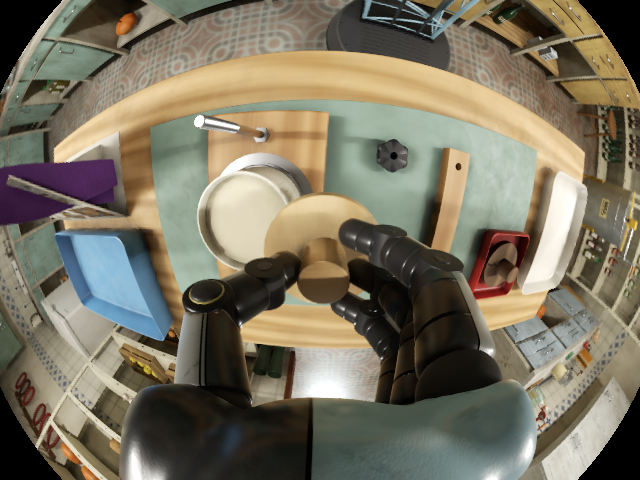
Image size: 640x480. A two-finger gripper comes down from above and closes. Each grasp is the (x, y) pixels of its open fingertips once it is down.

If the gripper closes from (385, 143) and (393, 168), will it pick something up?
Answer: No

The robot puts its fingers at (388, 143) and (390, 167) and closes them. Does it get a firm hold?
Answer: No

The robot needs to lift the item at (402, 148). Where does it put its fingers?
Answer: [[388, 178], [389, 132]]

